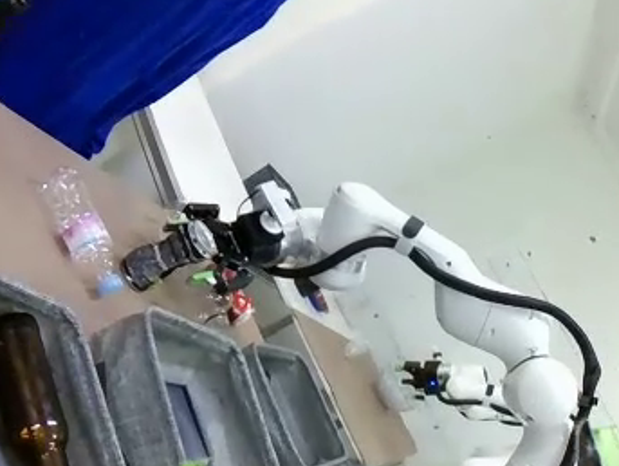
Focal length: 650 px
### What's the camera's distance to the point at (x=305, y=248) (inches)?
42 inches.

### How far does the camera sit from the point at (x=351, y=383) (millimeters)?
2293 millimeters.

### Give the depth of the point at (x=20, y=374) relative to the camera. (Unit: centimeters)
50 centimeters.

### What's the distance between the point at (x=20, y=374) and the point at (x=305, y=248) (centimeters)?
61 centimeters.

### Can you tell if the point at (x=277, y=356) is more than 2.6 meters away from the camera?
No.

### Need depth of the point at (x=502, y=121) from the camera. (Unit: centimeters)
313 centimeters.

